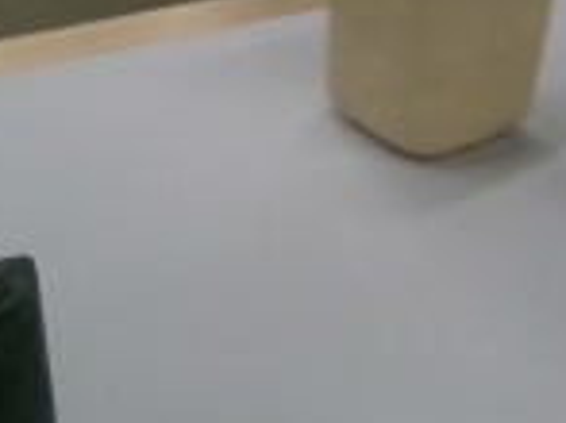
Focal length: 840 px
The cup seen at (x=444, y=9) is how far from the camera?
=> 13.1in.
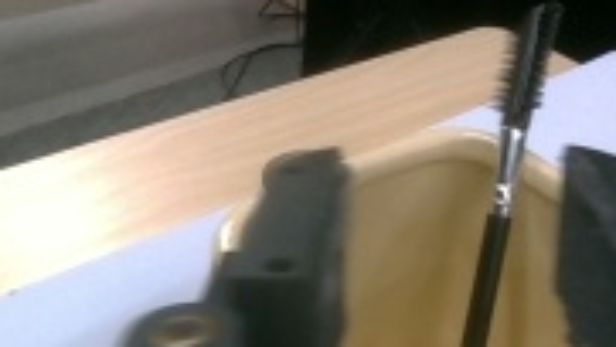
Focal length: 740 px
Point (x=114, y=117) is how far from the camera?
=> 65.0in.
